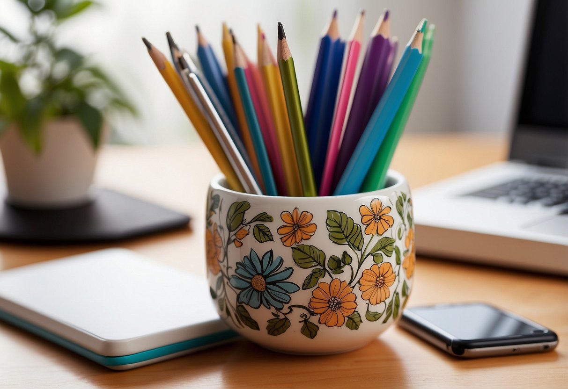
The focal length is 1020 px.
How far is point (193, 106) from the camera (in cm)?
49.1
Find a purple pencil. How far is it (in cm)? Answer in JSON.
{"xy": [366, 90], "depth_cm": 50.5}
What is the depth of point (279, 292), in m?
0.471
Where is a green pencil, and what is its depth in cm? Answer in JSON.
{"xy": [296, 114], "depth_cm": 48.5}
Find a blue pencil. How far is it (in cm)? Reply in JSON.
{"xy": [324, 96], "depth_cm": 51.9}
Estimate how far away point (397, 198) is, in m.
0.489
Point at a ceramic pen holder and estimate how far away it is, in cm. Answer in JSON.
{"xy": [309, 266], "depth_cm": 46.8}
